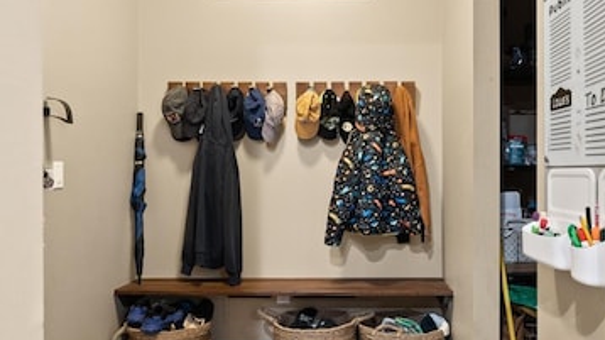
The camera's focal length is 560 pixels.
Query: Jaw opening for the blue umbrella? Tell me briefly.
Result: 0.07 m, roughly.
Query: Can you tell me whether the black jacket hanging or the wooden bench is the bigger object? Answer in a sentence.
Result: It'd be the wooden bench.
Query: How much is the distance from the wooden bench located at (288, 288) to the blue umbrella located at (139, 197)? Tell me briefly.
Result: Approximately 0.91 m.
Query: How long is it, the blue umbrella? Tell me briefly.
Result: Roughly 0.88 m at its longest.
